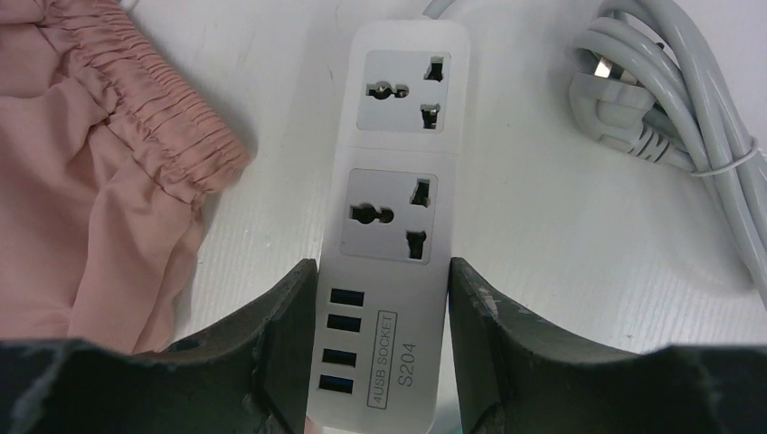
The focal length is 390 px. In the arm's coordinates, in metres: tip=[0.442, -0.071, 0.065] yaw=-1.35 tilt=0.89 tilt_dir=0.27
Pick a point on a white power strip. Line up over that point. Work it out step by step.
White power strip: pixel (384, 259)
Going straight down, the gripper lands at: (384, 267)
Offset right in the image ≈ 0.002 m
Offset up in the image ≈ 0.005 m
Image right, in the arm's axes = (cos(yaw), sin(yaw)) = (cos(-1.35), sin(-1.35)) = (0.219, -0.976)
Image up, in the arm's axes = (-sin(yaw), cos(yaw)) = (0.976, 0.219)
Move = offset right × image right + offset up × image up = 0.002 × (0.219, -0.976) + 0.005 × (0.976, 0.219) = (0.005, -0.001) m
Goal = tip + move = (0.442, -0.071) + (0.005, -0.001) = (0.447, -0.072) m
Distance to move = √(0.005² + (-0.001)²) = 0.005 m
Lined up before moving (within 0.02 m)? 0.005 < 0.02, so yes
